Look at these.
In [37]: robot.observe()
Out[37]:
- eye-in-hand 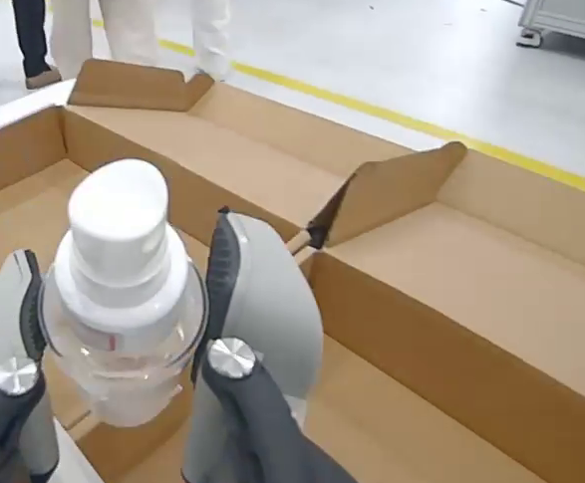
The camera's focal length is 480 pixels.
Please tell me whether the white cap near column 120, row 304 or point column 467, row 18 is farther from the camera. The farther one is point column 467, row 18.
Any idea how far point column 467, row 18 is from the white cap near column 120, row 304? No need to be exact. approx 310cm
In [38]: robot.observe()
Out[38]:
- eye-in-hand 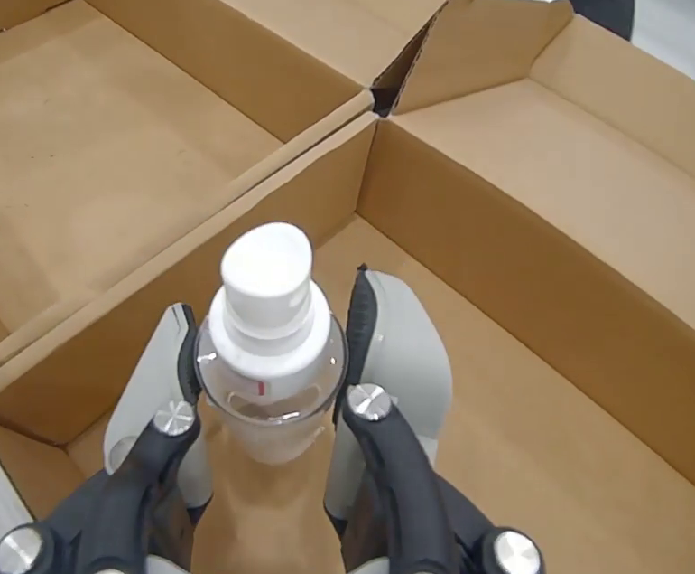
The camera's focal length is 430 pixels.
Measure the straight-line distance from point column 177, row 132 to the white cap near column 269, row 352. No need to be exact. Just about 25cm.
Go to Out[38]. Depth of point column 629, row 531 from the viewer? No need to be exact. Roughly 20cm from the viewpoint.
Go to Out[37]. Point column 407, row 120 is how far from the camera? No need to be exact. The depth is 190cm.
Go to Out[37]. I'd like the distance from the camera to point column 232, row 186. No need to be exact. Estimated at 38cm.
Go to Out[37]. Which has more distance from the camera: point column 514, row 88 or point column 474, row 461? That's point column 514, row 88.
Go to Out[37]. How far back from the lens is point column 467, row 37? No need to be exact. Close to 260cm.
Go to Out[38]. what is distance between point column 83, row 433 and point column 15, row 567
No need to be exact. approx 14cm
